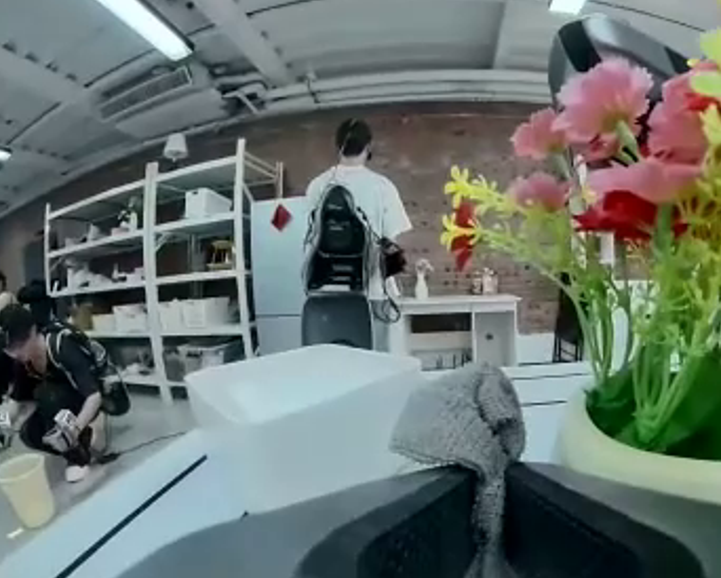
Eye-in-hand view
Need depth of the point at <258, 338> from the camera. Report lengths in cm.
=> 263.1
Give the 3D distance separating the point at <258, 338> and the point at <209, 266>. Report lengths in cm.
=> 71.3
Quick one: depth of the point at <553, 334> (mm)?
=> 2517
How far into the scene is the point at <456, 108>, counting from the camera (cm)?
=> 268.4
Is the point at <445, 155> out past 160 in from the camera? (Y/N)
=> N
